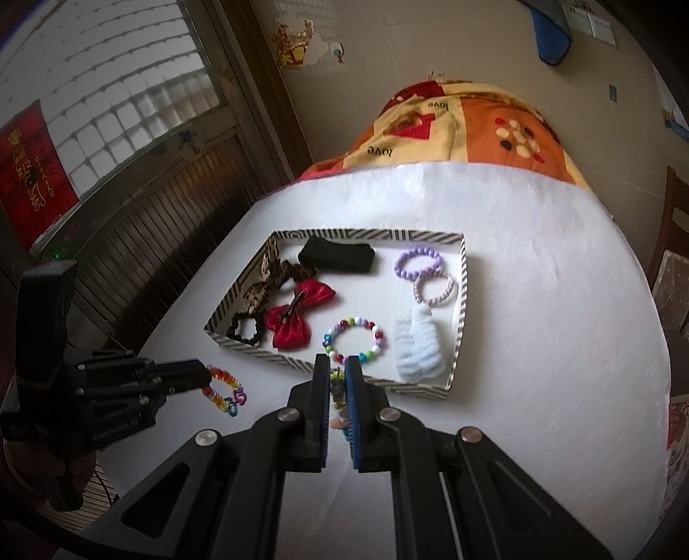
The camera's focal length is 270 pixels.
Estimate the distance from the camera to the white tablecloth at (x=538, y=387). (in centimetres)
20.1 centimeters.
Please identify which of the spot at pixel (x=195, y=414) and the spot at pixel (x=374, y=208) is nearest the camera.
The spot at pixel (x=195, y=414).
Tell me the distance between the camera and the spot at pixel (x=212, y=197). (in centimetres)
62.8 centimeters.
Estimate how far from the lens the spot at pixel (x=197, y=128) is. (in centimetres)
51.4 centimeters.
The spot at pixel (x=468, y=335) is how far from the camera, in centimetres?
27.1 centimeters.
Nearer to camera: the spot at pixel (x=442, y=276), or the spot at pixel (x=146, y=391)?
The spot at pixel (x=146, y=391).
